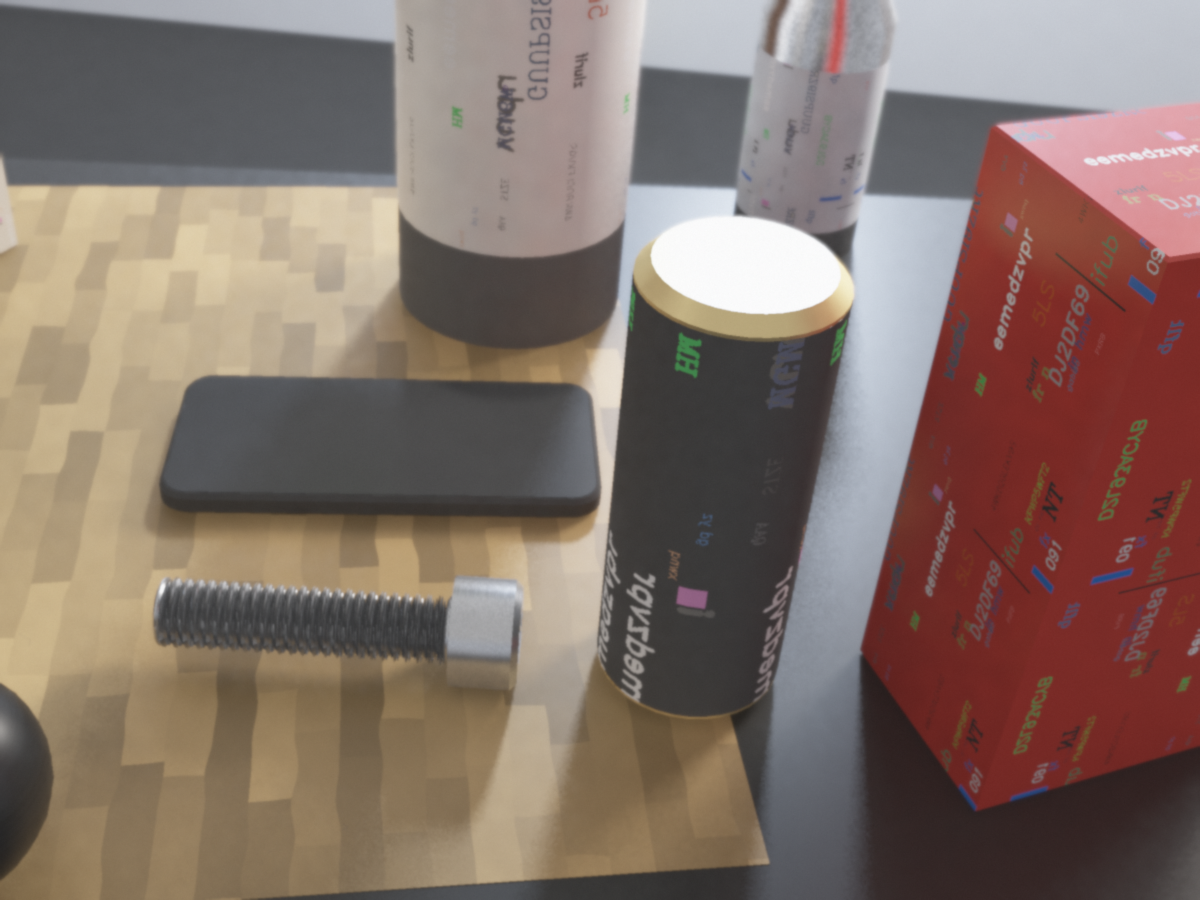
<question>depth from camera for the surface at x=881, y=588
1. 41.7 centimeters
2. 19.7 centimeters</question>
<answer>1.</answer>
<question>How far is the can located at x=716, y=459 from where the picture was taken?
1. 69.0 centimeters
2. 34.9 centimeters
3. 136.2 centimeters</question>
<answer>2.</answer>
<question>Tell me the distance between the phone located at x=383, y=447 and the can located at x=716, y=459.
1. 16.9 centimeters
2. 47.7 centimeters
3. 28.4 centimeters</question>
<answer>1.</answer>
